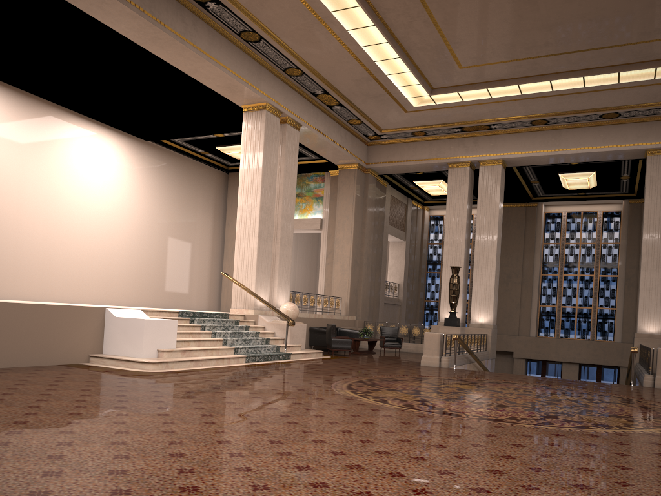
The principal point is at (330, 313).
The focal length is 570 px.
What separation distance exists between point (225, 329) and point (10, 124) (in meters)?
7.81

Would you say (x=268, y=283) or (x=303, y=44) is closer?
(x=303, y=44)

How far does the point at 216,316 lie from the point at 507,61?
9281 mm

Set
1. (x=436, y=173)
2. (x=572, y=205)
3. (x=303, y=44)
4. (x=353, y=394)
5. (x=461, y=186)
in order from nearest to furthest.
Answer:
(x=353, y=394)
(x=303, y=44)
(x=461, y=186)
(x=436, y=173)
(x=572, y=205)

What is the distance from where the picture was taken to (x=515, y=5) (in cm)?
1132

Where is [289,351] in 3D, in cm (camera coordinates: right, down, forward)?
(-98, 91, 1354)

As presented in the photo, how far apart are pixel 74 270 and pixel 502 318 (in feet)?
55.5

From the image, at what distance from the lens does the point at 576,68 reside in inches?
546

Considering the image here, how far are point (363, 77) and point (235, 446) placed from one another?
41.9 ft

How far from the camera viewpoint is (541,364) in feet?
78.1

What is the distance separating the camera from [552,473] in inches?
164

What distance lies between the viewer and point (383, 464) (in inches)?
163

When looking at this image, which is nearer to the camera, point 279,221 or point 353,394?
point 353,394

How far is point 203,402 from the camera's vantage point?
635 centimetres

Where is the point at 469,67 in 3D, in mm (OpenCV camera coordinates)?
(3464, -6119, 14163)

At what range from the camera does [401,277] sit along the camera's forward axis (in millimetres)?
24529

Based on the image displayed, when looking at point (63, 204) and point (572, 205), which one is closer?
point (63, 204)

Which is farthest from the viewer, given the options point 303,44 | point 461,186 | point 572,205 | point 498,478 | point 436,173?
point 572,205

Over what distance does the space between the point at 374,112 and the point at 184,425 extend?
1434cm

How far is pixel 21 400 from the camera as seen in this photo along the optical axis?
5.83m

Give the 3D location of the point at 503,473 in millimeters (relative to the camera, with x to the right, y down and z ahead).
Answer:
(1237, 1144, 4059)

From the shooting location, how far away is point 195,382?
809 centimetres

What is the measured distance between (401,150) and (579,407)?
13.5 m
